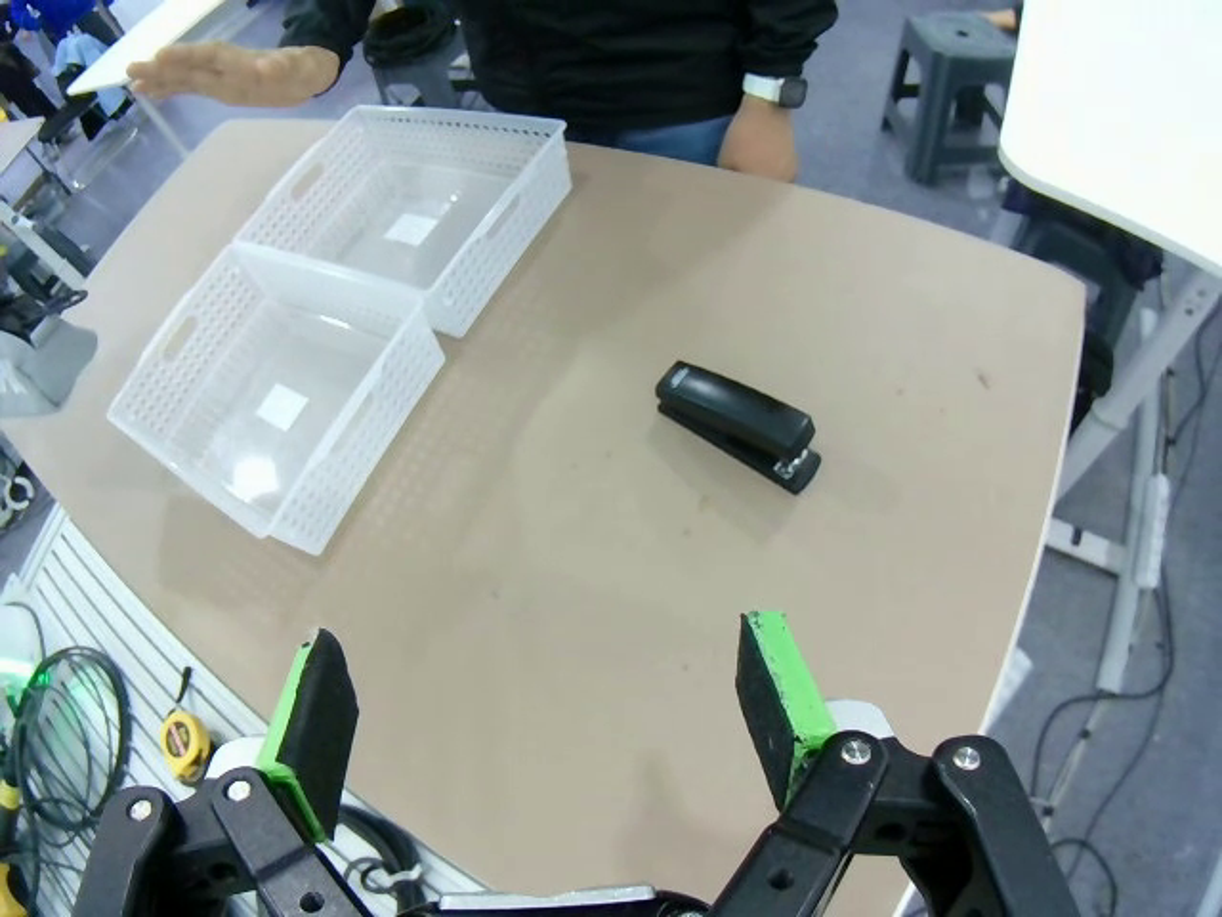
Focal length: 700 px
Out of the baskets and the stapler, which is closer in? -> The stapler
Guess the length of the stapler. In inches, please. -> Around 4.6 inches
